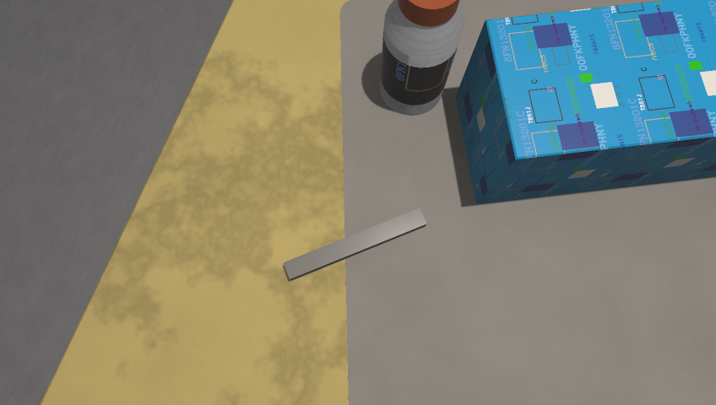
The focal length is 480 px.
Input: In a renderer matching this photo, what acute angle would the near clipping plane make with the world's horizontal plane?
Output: about 15 deg
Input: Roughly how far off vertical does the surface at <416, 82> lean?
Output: about 0 deg
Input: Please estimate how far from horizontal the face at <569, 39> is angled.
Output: about 0 deg
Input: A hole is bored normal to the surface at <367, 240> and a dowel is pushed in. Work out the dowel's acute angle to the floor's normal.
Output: about 0 deg
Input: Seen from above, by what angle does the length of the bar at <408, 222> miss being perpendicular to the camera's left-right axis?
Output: about 70 deg
